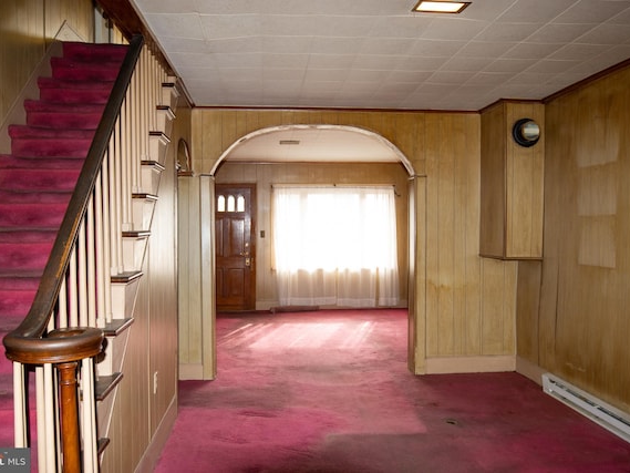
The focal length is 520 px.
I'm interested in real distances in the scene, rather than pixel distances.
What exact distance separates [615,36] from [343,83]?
1.89 meters

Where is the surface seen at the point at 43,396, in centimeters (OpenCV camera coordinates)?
(-81, 47, 153)

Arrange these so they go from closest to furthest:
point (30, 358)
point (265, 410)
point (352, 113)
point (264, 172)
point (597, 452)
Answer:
point (30, 358) < point (597, 452) < point (265, 410) < point (352, 113) < point (264, 172)

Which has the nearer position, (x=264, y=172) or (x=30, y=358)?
(x=30, y=358)

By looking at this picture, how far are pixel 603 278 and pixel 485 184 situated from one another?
5.04 ft

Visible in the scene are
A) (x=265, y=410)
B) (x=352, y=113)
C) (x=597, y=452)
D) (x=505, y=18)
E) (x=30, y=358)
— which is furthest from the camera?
(x=352, y=113)

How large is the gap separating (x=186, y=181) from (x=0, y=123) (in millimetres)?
1795

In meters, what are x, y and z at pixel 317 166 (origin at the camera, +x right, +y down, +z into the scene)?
(0.04, -1.24, 9.21)

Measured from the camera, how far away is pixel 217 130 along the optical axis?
4999 mm

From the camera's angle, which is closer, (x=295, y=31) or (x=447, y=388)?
(x=295, y=31)

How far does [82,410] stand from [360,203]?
298 inches

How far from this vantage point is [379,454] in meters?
3.39

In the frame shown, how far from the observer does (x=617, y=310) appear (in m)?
3.82

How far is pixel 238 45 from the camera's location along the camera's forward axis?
10.8ft

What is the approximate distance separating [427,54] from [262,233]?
6023 millimetres

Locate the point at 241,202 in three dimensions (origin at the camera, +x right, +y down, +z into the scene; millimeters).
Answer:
(-1301, -611, 9178)

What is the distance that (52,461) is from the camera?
61.7 inches

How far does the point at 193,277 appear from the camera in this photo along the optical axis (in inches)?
199

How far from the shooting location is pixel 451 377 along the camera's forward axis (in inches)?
201

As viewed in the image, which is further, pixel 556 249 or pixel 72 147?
pixel 556 249

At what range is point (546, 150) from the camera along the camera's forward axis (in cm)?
482

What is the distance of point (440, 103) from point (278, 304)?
5223 millimetres

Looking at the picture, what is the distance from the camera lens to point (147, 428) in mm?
3086
